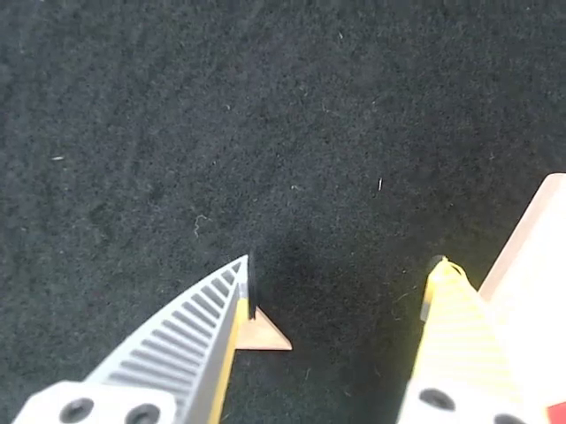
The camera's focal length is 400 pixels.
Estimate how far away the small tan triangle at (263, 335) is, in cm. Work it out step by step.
Actual span ≈ 1.4 cm
Endpoints: (263, 313), (263, 350)
Span in pixels = 350 - 313 = 37 px
Depth = focal length × actual span / span in pixels = 400 × 1.4 / 37 = 15.1 cm
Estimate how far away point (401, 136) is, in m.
0.148
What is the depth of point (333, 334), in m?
0.149
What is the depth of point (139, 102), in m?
0.138
